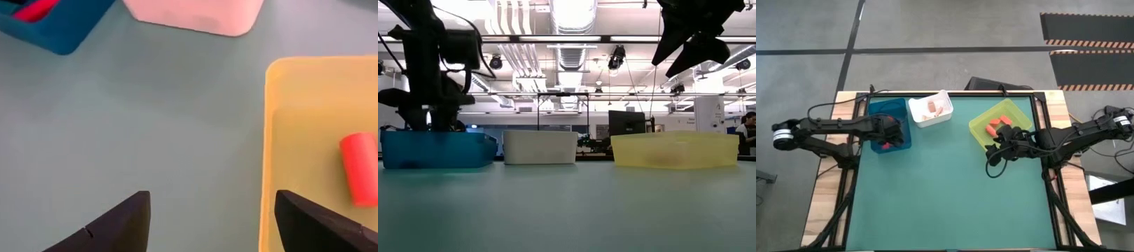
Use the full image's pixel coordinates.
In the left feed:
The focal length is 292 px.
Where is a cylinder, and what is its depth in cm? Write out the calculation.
Location: (365, 168)
Edge pixels: (355, 133), (374, 206)
Apparent size = sqrt((374 - 355)**2 + (206 - 133)**2) = 75 px
True size ~ 6.5 cm
Depth = focal length * true size / apparent size = 292 * 6.5 / 75 = 25.3 cm
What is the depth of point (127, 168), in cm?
32.5
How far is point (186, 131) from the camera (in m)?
0.33
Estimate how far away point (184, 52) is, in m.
0.37
